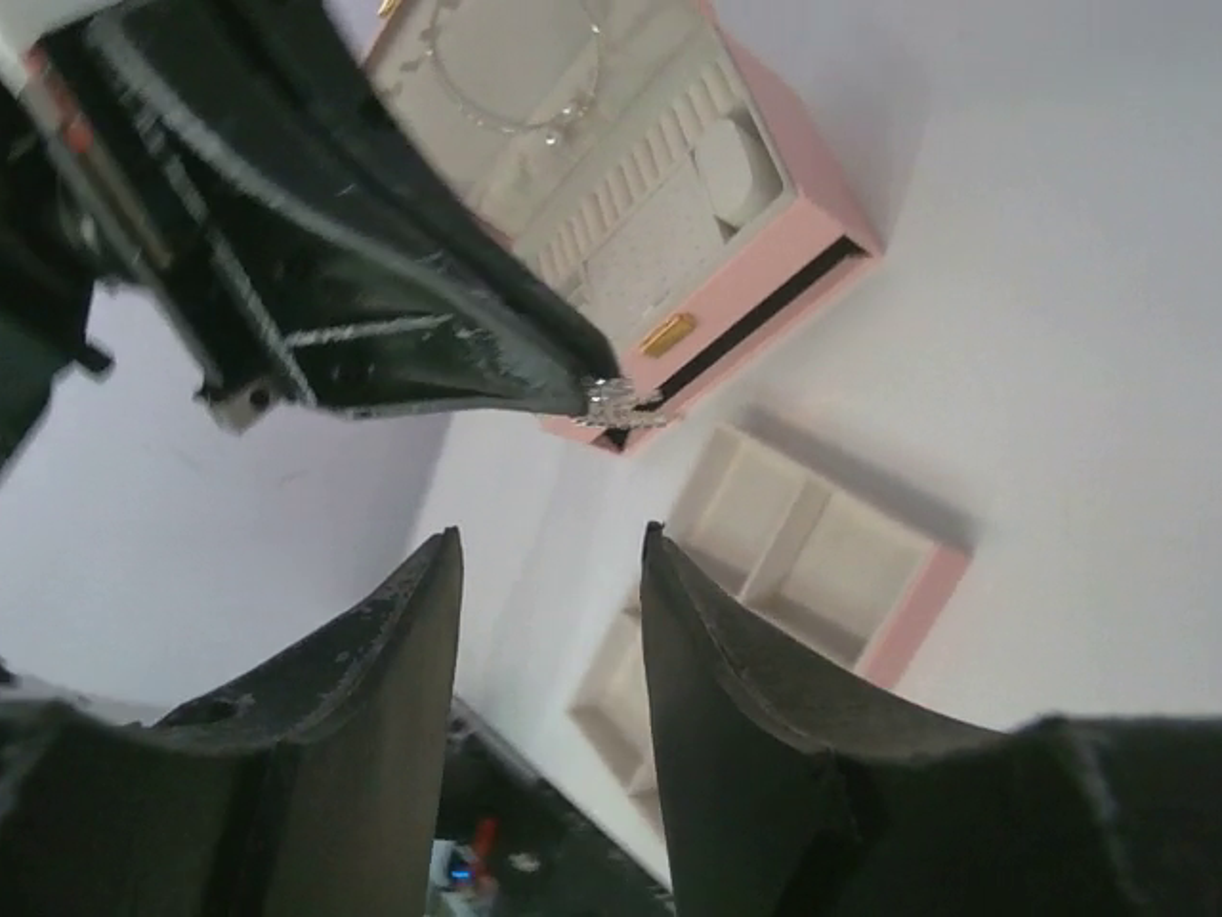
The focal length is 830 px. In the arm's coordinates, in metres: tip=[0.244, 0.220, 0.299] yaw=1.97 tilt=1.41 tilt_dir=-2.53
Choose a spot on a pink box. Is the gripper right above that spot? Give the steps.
Pink box: pixel (678, 214)
Spot straight below the gripper: (1142, 690)
Error right in the picture ≈ -0.158 m
Error up in the picture ≈ 0.299 m
Picture right, in the arm's axes = (cos(yaw), sin(yaw)) = (cos(1.97), sin(1.97)) = (-0.389, 0.921)
Picture up, in the arm's axes = (-sin(yaw), cos(yaw)) = (-0.921, -0.389)
Move = error right · picture right + error up · picture up = -0.158 · (-0.389, 0.921) + 0.299 · (-0.921, -0.389) = (-0.214, -0.262) m
New position = tip + move = (0.244, 0.220) + (-0.214, -0.262) = (0.030, -0.042) m
Length of the move = √((-0.214)² + (-0.262)²) = 0.338 m
Lined up (within 0.02 m)? 0.338 ≥ 0.02, so no
